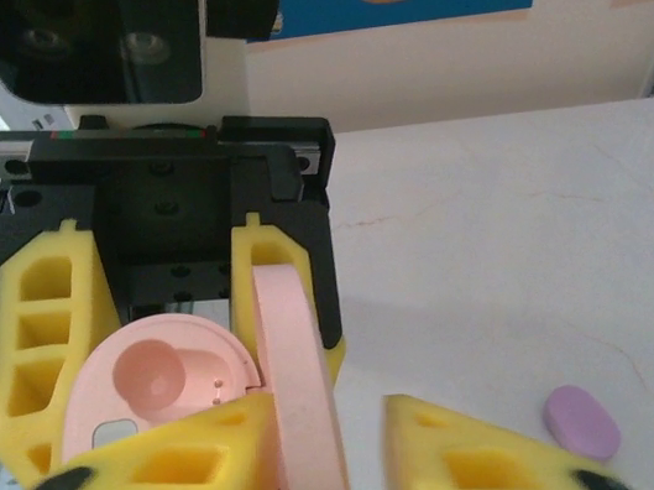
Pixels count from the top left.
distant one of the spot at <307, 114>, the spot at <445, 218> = the spot at <307, 114>
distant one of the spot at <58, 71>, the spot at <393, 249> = the spot at <393, 249>
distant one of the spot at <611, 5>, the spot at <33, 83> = the spot at <611, 5>
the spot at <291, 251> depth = 12.2 cm
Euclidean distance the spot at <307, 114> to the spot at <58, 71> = 68.7 cm
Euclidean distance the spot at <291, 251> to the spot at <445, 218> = 48.3 cm
